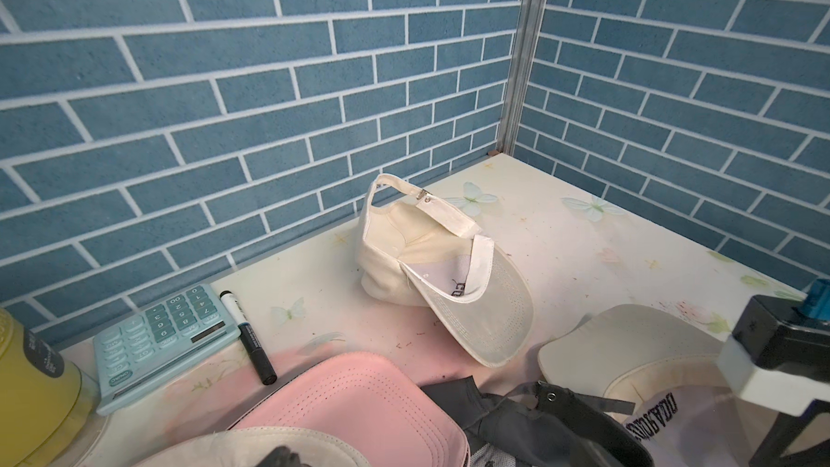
### If y grows downward from the top of the photo, does the calculator have a smaller y than the cream baseball cap near column 430, row 259?
no

### Should the operator aim the camera further left or right to frame the calculator in the middle?
left

### If the calculator were turned to face away from the cream baseball cap near column 430, row 259, which way would it face in the image, left or right?
left

